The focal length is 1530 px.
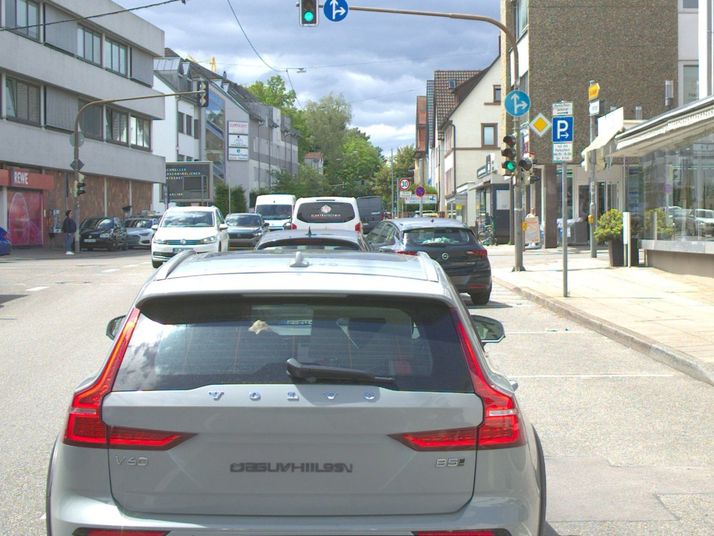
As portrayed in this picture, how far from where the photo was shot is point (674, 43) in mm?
51779

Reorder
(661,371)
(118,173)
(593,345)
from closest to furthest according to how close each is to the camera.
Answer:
1. (661,371)
2. (593,345)
3. (118,173)

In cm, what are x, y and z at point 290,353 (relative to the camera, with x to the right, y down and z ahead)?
(-31, 39, 711)

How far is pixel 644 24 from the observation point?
5178 cm

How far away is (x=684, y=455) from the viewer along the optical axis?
10600 millimetres

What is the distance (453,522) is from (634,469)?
524 centimetres

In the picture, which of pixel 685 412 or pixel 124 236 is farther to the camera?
pixel 124 236

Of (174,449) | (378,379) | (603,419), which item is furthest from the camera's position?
(603,419)

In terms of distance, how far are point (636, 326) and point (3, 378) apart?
27.5ft

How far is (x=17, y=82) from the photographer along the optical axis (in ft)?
203

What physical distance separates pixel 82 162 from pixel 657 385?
56.7m

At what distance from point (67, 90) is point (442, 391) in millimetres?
65214

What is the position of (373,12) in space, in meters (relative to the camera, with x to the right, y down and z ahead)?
(0.39, -5.81, 34.96)

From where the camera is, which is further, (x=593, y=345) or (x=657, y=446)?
(x=593, y=345)

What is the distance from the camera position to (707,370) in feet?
49.9

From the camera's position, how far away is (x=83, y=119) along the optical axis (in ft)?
232

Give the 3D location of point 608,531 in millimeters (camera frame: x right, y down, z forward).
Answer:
(1329, 1383, 8094)

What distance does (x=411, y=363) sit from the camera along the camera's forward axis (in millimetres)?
6801

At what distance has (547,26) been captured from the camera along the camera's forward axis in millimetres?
51856

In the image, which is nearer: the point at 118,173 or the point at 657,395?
the point at 657,395

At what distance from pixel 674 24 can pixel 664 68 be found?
4.99 ft

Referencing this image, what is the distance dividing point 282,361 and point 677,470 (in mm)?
3837

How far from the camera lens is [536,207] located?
2454 inches
